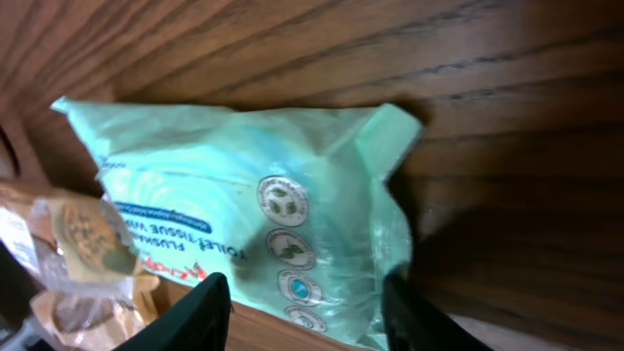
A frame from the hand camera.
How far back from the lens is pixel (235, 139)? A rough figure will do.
0.08 m
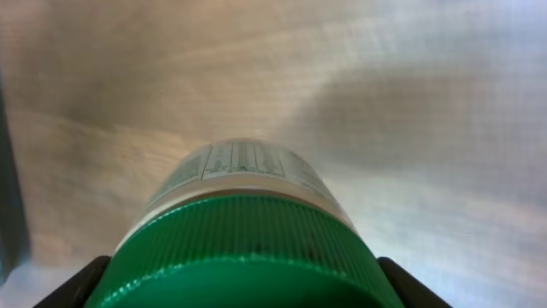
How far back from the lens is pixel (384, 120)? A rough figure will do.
0.23 m
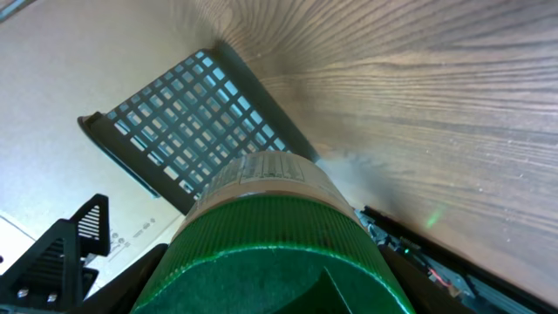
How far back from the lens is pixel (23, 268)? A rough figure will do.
0.24 m
